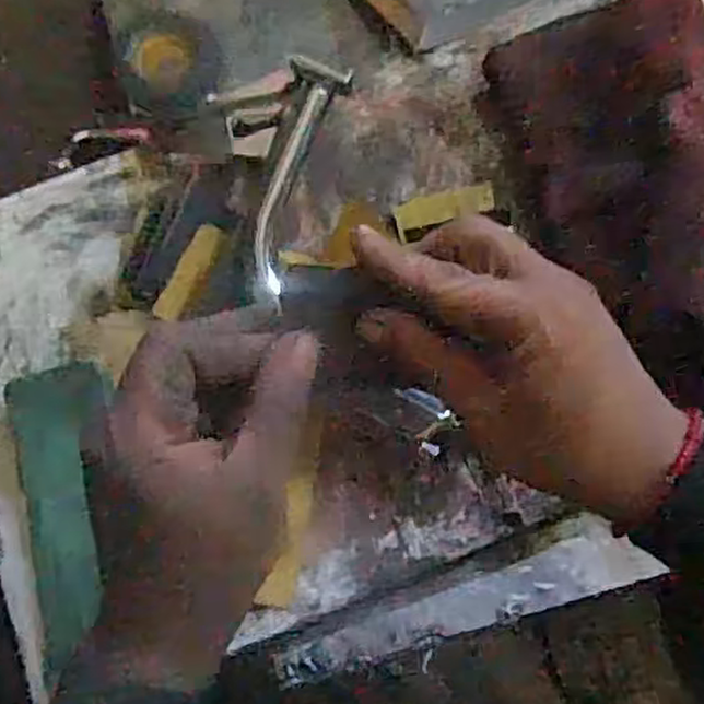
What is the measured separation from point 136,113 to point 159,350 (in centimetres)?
38.9

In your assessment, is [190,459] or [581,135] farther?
[581,135]

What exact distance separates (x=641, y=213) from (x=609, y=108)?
95 mm

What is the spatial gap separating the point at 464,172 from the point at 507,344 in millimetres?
303

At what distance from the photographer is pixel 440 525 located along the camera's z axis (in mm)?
510

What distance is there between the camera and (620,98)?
1.725 ft

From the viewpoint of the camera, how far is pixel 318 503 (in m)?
0.516

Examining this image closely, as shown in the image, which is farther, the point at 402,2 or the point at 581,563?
the point at 402,2

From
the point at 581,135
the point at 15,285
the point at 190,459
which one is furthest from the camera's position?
the point at 15,285

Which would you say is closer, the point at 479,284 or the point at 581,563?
the point at 479,284

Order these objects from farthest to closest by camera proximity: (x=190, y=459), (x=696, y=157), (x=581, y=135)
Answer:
(x=581, y=135), (x=696, y=157), (x=190, y=459)

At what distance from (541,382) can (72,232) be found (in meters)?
0.411

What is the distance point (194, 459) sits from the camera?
11.48 inches

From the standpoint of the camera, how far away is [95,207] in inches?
23.57

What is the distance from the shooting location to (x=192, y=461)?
11.47 inches

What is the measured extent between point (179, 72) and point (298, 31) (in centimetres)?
9.7

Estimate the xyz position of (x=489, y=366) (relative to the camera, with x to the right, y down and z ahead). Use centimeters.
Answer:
(5.2, 0.6, 30.6)

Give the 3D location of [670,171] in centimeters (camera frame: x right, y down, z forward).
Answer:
(18.8, -10.7, 46.8)

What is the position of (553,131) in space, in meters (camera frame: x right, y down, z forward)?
(0.138, -0.151, 0.549)

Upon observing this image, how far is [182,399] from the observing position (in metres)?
0.291

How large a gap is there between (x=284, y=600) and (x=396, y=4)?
44.6 centimetres

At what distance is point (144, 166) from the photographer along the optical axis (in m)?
0.604

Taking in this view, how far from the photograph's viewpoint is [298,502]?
1.692ft
